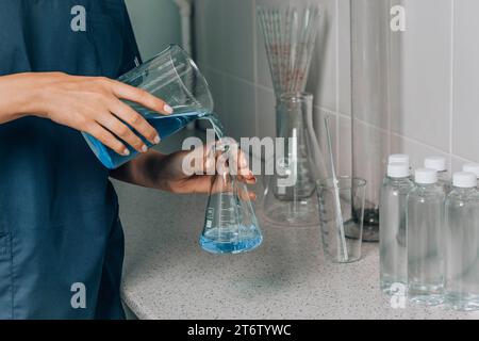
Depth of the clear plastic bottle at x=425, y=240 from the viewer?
1.48 metres
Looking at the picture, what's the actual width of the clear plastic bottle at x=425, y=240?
0.04 metres
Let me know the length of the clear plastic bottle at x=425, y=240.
0.15 metres
